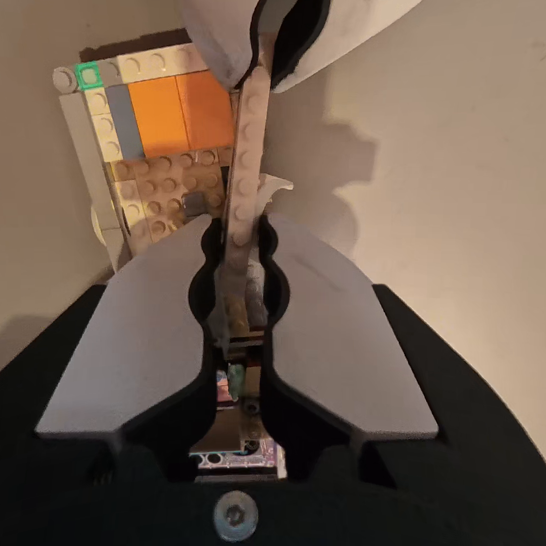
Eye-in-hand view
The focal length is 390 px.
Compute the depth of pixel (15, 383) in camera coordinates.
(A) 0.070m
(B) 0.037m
(A) 0.070m
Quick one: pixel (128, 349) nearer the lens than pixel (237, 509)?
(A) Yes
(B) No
(B) No
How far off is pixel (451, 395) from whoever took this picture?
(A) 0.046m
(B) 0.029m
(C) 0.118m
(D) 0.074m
(D) 0.074m
